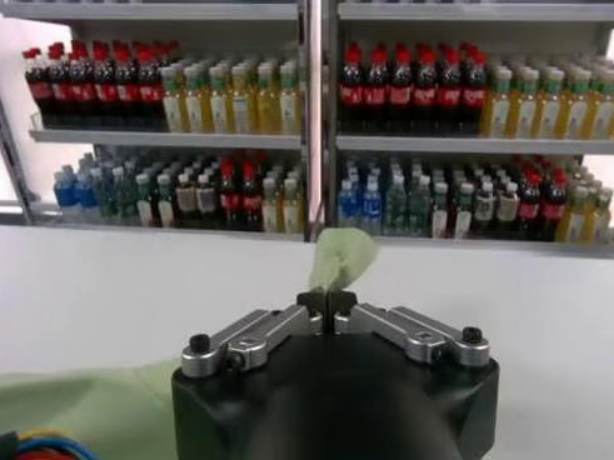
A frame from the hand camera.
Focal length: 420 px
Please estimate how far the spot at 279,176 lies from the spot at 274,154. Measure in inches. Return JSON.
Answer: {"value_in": 5.6}
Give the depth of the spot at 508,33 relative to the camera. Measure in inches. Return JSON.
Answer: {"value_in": 52.9}
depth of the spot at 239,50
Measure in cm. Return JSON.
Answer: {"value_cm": 149.3}
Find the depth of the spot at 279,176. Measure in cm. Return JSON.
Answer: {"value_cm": 140.8}
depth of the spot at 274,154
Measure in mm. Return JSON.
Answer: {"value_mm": 1513}
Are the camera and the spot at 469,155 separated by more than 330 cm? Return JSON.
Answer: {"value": false}
